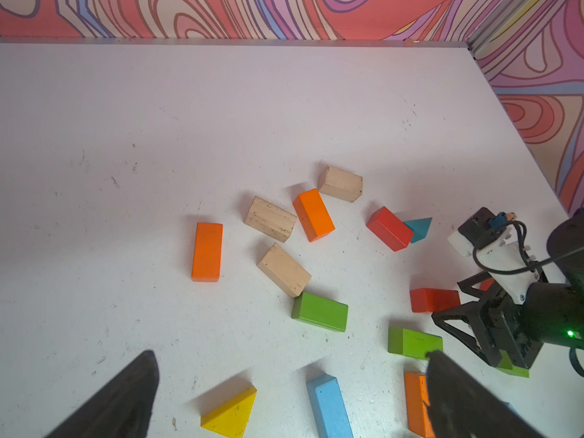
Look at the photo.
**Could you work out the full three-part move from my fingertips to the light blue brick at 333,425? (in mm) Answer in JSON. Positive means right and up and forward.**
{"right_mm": 47, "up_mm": -224, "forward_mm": 95}

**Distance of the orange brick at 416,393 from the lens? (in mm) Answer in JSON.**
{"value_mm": 326}

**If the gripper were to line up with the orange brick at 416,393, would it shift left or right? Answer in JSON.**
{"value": "right"}

